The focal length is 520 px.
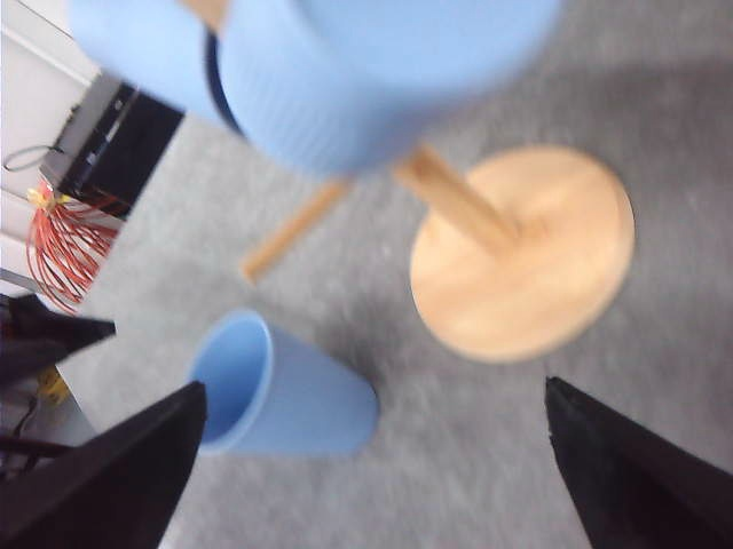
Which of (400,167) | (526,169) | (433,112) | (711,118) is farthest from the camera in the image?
(526,169)

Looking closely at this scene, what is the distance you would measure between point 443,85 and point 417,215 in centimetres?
29.0

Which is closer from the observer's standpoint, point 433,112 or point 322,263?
point 433,112

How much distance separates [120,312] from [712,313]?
2.314ft

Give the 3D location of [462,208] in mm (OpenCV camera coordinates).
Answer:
(47, -36, 286)

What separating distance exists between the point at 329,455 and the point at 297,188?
292 millimetres

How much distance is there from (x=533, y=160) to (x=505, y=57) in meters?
0.23

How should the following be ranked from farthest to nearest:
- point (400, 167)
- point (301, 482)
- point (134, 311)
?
1. point (134, 311)
2. point (301, 482)
3. point (400, 167)

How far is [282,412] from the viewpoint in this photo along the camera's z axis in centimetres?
28.9

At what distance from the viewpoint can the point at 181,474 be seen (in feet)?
0.36

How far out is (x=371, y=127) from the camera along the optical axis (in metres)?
0.14

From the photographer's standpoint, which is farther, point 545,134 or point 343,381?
point 545,134

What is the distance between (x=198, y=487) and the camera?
45.6cm

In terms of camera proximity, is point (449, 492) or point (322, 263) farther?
point (322, 263)

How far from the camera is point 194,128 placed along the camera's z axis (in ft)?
2.75

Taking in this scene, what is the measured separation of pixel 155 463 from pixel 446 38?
0.367 ft

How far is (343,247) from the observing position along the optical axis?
1.510 feet

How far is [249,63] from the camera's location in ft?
0.47

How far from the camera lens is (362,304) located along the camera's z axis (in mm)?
414

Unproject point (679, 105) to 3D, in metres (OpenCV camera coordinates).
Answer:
(0.180, -0.099, 0.308)

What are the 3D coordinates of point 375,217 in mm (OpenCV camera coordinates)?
(-1, -48, 448)

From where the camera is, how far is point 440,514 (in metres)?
0.30

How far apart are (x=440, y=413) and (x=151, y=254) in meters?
0.56
